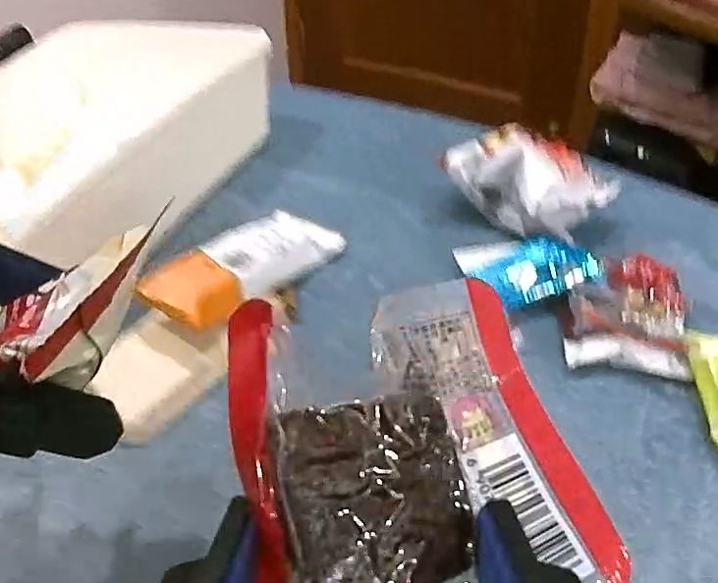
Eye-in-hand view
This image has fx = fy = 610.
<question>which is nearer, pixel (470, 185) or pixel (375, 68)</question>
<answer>Pixel (470, 185)</answer>
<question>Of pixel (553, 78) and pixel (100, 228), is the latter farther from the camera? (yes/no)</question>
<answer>No</answer>
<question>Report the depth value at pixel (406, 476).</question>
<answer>10.0 cm</answer>
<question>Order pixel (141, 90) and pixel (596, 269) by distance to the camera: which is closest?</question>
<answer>Pixel (596, 269)</answer>
